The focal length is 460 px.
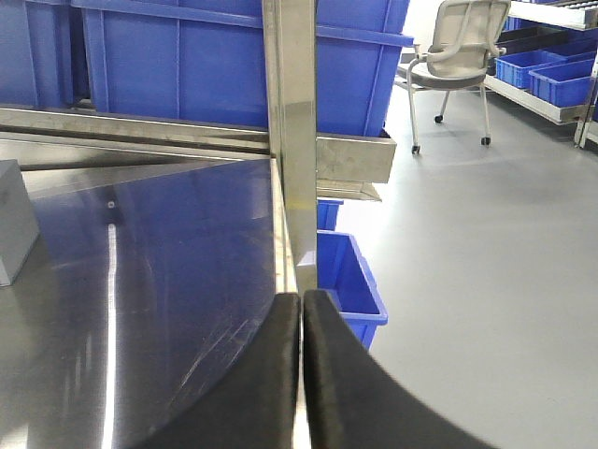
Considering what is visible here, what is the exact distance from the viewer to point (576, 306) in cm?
153.6

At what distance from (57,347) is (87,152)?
38.2cm

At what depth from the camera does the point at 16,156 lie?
24.56 inches

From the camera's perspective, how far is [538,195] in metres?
2.246

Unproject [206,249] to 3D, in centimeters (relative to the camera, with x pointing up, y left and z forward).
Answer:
(-3.6, 8.3, 42.5)

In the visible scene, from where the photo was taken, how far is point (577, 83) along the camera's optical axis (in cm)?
271.2

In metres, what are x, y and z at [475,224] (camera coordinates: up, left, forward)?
(-0.064, -0.764, 2.013)

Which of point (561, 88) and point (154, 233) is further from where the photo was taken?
point (561, 88)

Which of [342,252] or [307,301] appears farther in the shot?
[342,252]

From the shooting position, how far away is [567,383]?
1.258 m

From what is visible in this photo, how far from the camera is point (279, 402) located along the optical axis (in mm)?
70

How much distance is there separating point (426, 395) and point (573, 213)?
4.267 ft

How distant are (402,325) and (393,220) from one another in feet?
2.219

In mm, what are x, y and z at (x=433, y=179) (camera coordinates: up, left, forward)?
(162, -705, 2429)

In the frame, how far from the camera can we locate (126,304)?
353mm

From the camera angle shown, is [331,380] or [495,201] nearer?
[331,380]

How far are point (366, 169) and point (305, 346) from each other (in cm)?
64.3

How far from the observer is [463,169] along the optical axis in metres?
2.516

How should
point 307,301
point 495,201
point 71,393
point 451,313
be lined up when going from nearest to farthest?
point 307,301 → point 71,393 → point 451,313 → point 495,201

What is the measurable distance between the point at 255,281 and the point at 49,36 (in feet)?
1.636

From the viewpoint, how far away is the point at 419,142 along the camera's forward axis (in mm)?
2894

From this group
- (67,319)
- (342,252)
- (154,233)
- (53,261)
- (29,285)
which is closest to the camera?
(67,319)

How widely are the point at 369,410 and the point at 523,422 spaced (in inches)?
52.03
